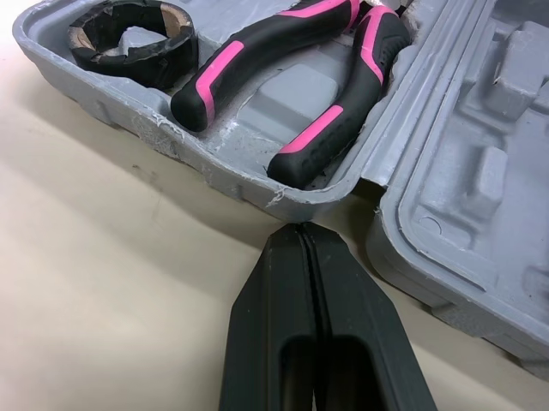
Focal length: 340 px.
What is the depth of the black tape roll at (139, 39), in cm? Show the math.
Actual size ≈ 4.1 cm
Edge pixels: (75, 22), (196, 55)
Size in pixels = √((196 − 75)² + (55 − 22)²) = 125 px
Distance from the camera = focal length × actual size / size in pixels = 340 × 4.1 / 125 = 11.2 cm
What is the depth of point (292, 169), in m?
0.089
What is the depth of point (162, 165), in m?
0.107
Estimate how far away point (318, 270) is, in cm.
7.1
